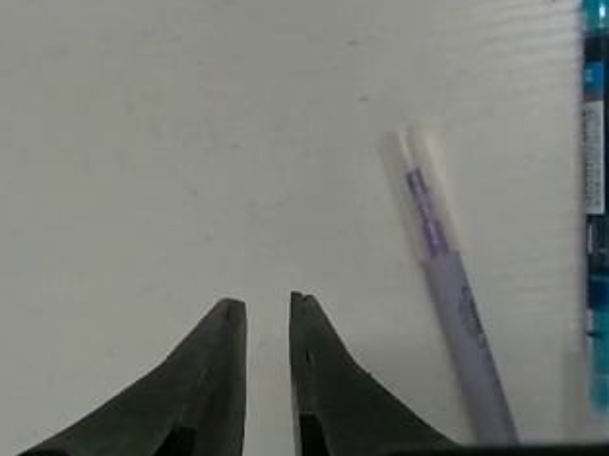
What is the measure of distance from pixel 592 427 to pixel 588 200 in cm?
6.3

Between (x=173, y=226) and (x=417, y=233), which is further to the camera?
(x=173, y=226)

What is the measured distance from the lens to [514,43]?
21.5cm

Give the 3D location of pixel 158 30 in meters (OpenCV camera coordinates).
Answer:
(-0.049, -0.066, 0.256)

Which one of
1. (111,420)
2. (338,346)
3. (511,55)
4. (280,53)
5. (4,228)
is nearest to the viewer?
(111,420)

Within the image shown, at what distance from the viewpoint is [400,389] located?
0.232 m

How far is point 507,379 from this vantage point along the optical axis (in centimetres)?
22.1

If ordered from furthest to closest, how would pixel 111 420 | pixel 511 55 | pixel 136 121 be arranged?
pixel 136 121
pixel 511 55
pixel 111 420

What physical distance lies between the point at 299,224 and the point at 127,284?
0.068 m

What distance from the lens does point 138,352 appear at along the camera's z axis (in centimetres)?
26.5

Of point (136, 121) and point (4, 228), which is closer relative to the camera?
point (136, 121)

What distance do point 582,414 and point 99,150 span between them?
176mm

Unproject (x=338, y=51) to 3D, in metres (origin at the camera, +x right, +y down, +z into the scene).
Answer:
(0.010, -0.054, 0.234)

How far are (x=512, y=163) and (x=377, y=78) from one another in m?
0.047

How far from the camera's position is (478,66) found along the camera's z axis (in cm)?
21.9

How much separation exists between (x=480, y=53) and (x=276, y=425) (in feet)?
0.430

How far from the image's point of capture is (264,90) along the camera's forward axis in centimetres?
24.3

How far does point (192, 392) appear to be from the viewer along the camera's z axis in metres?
0.096

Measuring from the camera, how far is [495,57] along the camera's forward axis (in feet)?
0.712

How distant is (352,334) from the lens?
9.32 inches

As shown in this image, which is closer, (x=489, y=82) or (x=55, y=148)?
(x=489, y=82)

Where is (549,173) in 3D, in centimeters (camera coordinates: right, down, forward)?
(6.8, -1.5, 21.4)

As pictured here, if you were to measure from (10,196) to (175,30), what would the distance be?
0.090 metres
